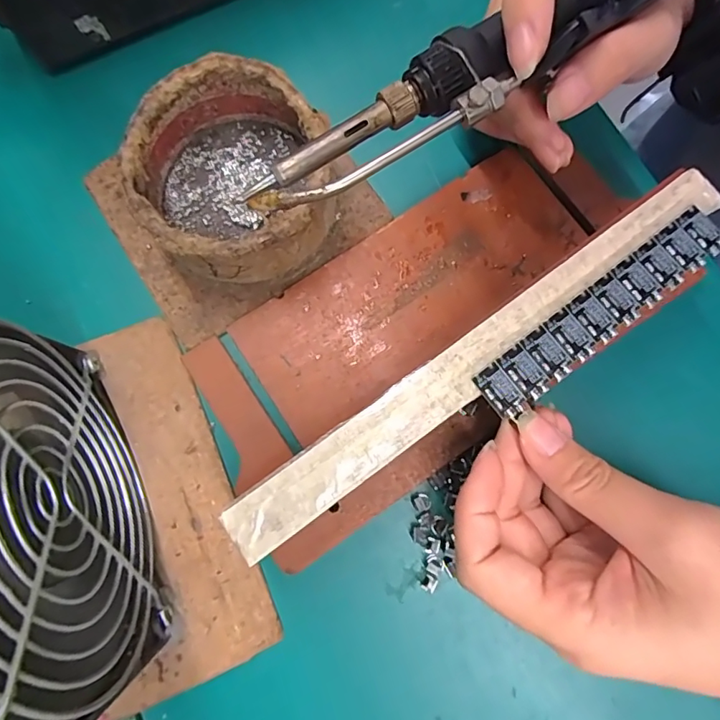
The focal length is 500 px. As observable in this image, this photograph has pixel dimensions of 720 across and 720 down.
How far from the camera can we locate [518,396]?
0.580ft

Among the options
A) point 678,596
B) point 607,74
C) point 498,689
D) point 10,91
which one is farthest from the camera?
point 10,91

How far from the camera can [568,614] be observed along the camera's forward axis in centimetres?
14.7

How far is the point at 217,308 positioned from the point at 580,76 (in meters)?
0.167

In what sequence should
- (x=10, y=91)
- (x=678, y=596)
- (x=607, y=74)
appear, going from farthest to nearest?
(x=10, y=91) > (x=607, y=74) > (x=678, y=596)

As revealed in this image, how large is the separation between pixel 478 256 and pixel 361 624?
16.2 cm

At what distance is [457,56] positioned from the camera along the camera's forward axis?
15.0cm

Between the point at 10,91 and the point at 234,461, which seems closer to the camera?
the point at 234,461

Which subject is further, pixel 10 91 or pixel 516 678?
pixel 10 91

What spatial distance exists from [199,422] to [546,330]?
145 mm

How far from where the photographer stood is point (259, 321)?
0.218 meters

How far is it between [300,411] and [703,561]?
14.3 cm

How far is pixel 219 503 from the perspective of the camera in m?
0.211

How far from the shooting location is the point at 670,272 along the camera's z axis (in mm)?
182

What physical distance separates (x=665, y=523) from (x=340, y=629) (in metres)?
0.129

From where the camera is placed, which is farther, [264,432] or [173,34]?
[173,34]

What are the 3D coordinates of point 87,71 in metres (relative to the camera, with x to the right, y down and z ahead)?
(-0.137, -0.145, 0.247)

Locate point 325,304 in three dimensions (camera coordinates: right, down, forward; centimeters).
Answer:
(-1.5, -2.5, 21.9)

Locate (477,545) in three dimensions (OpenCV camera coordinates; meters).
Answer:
(0.037, 0.059, 0.162)

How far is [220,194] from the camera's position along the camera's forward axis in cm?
22.8

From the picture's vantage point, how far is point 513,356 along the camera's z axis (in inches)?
7.04

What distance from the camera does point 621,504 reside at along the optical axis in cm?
15.3

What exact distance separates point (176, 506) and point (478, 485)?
4.90 inches
